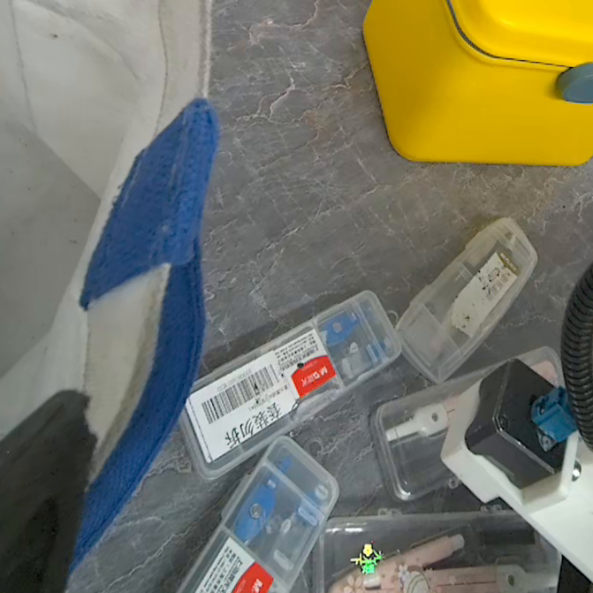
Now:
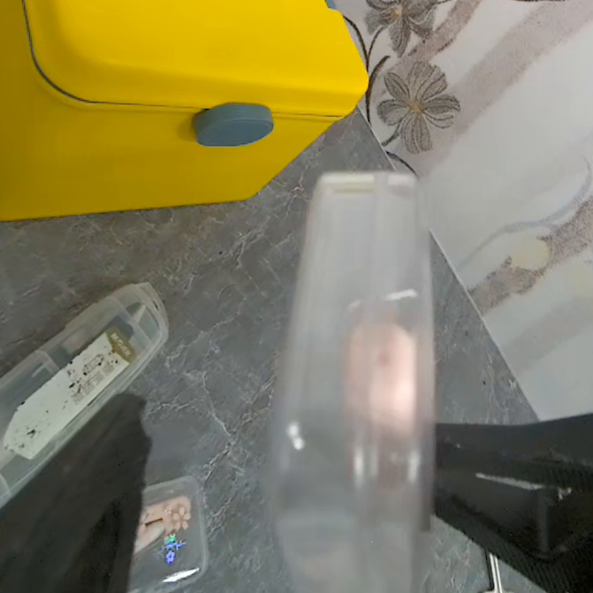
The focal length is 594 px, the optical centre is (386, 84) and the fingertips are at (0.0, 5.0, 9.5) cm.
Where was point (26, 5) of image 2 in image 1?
out of view
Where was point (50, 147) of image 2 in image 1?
[457, 99]
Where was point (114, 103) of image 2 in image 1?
[512, 59]
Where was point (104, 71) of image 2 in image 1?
[507, 32]
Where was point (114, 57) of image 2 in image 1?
[513, 22]
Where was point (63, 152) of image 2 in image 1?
[465, 104]
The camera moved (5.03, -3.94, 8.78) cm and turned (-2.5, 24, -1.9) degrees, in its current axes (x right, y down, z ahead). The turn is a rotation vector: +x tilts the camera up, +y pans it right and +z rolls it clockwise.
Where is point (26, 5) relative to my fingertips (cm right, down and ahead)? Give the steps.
In image 1: out of view, so can't triangulate
Depth by eye ≈ 27.6 cm
Right of the camera ≈ -16.8 cm
Down from the camera ≈ -3.4 cm
Offset = (right, down, depth) - fingertips = (-16.8, -3.4, 27.6) - (0.0, 5.0, 9.5) = (-16.8, -8.4, 18.1) cm
Is that point where the fingertips would close? no
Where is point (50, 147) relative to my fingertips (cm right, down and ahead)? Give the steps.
In image 1: (457, 99)
Lens distortion: small
With the camera's turn undone = (457, 99) rotated by (2.5, -24, 1.9) degrees = (202, 71)
Parallax in x = 202 - 50 = 152 px
Pixels from centre = 202 - 386 = -184 px
Depth = (focal length * move right - pixels from centre * move ahead) / parallax = (594 * 5.03 - (-184) * 8.78) / 152 = (2987.82 - (-1615.52)) / 152 = 4603.34 / 152 = 30.3 cm
Right of the camera ≈ -17.2 cm
Down from the camera ≈ 3.0 cm
Offset = (right, down, depth) - fingertips = (-17.2, 3.0, 30.3) - (0.0, 5.0, 9.5) = (-17.2, -2.0, 20.8) cm
Is that point where the fingertips would close? no
